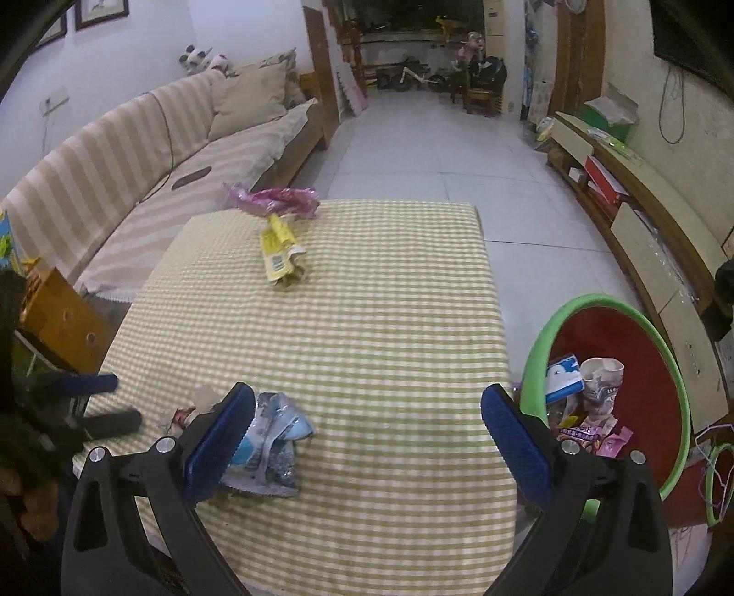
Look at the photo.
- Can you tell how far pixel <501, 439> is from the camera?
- Roughly 3.4 inches from the viewpoint.
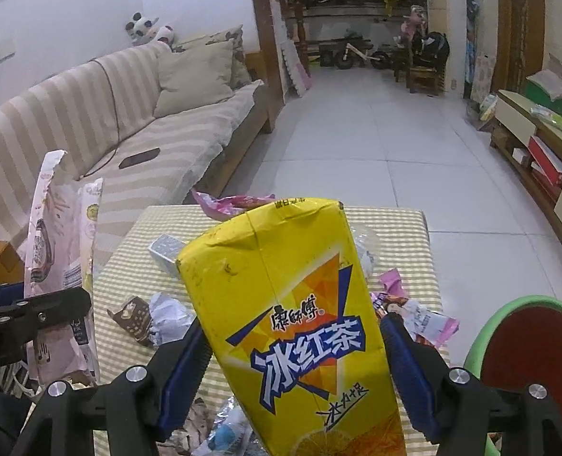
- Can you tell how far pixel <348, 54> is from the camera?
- Roughly 144.4 inches from the viewpoint.
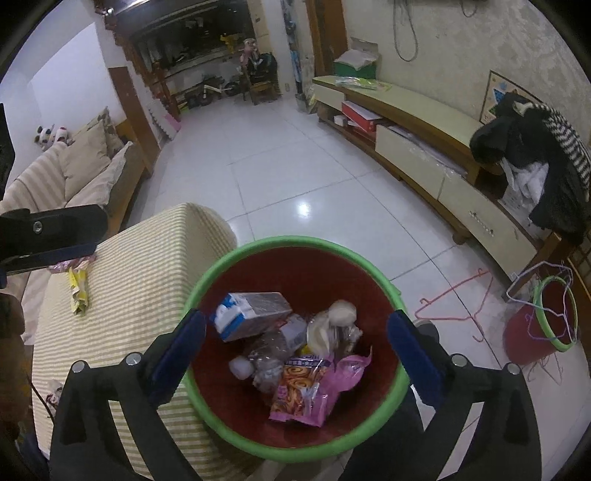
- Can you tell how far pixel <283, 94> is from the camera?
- Roughly 97.4 inches from the viewpoint.
